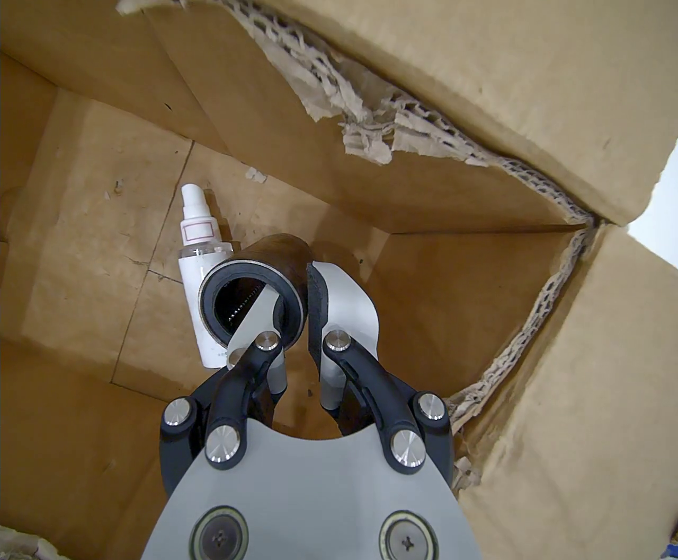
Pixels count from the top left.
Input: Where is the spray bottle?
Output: The spray bottle is lying inside the cardboard box, next to a dark cylindrical object.
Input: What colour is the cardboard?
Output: The cardboard is brown.
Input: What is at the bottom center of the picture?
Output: a robot gripper
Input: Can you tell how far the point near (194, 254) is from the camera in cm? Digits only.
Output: 17.4
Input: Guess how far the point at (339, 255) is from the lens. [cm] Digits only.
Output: 22.3
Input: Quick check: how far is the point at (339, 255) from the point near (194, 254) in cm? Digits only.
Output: 11.2
